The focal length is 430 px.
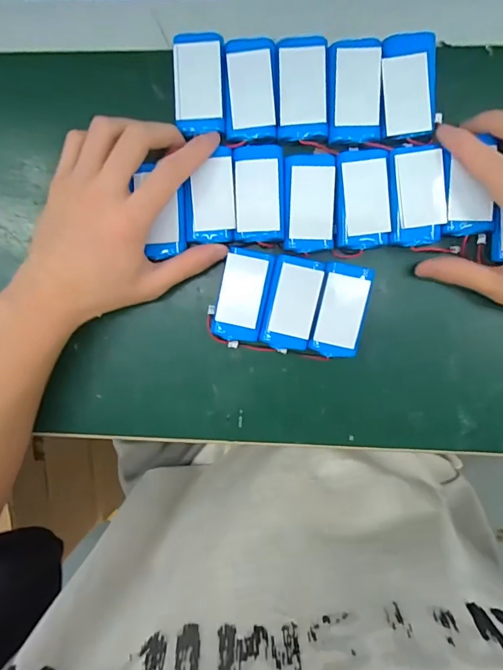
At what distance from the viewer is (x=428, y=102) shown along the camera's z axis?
0.296 m

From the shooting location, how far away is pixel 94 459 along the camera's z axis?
37.85 inches

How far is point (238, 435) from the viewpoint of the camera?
348mm

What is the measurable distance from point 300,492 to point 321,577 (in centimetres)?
8.3

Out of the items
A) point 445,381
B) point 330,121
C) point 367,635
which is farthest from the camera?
point 445,381

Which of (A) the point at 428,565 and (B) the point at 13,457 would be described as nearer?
(A) the point at 428,565

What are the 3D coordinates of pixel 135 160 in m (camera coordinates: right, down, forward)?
(-0.076, -0.114, 0.282)

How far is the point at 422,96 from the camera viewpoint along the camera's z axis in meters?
0.296

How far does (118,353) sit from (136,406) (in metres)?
0.046

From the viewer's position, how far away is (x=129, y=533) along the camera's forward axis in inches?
13.68

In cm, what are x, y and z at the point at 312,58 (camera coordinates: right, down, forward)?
(4.2, -19.1, 29.7)

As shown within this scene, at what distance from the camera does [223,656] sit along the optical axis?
0.696ft

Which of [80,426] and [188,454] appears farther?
[188,454]

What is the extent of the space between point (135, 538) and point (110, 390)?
0.119 m

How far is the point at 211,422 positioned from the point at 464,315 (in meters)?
0.211

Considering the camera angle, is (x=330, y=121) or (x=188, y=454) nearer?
(x=330, y=121)

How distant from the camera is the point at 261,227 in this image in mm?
310

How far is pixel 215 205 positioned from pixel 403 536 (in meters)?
0.261

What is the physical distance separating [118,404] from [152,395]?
0.029m

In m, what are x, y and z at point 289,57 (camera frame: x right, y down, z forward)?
(0.027, -0.194, 0.300)

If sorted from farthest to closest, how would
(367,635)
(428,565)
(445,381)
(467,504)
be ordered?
(467,504) > (445,381) > (428,565) > (367,635)

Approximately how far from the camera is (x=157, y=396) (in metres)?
0.351

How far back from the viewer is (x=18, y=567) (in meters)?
0.326
